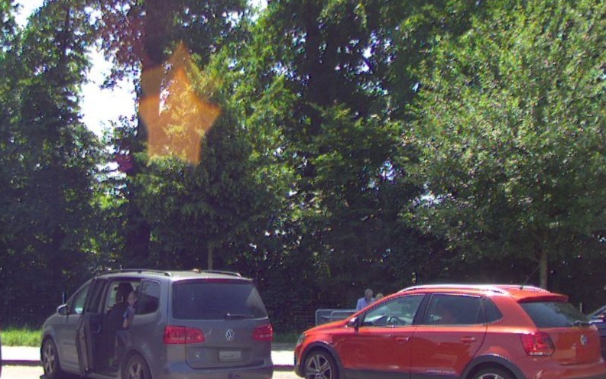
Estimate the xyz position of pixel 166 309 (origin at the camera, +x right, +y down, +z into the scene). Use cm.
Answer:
(-157, 134, 871)

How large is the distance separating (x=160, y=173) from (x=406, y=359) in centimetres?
1063

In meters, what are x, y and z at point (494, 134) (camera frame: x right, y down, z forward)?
(4.10, -1.13, 18.62)

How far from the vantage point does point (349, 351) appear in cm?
1021

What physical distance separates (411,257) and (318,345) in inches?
558

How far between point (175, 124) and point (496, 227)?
8185 millimetres

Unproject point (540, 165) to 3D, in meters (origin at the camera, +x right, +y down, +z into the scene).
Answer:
(4.92, -0.43, 18.06)

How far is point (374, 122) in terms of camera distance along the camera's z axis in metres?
28.6

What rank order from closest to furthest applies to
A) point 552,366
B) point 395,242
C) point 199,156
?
point 552,366, point 199,156, point 395,242

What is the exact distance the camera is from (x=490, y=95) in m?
19.5

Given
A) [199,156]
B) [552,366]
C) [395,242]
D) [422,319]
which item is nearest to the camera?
[552,366]

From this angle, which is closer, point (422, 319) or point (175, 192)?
point (422, 319)

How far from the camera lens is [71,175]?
92.7 feet

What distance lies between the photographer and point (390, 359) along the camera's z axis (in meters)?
9.77

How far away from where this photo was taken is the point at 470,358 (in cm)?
904

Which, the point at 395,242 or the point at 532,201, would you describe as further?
the point at 395,242

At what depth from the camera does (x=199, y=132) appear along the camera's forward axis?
17657 millimetres

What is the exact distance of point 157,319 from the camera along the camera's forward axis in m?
8.75

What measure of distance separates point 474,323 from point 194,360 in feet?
10.5

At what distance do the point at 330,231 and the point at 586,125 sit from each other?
8.51 meters

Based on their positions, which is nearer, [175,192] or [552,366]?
[552,366]

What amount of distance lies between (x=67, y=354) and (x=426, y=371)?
4881mm

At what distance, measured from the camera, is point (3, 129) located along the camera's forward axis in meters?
26.7
